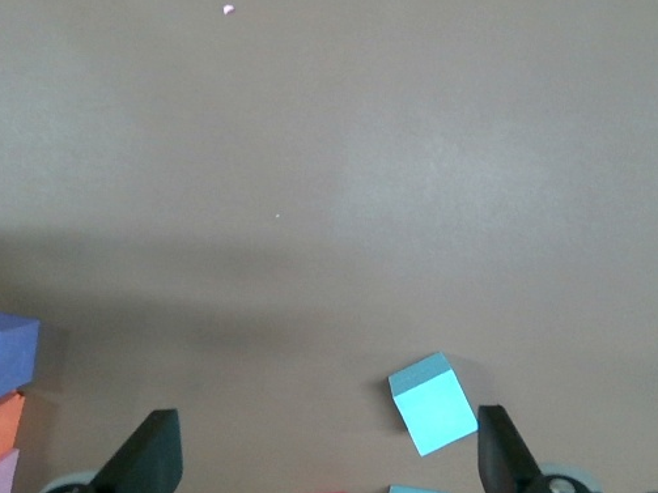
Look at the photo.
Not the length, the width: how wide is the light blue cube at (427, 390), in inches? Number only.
2.2
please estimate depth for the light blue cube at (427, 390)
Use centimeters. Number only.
44.9
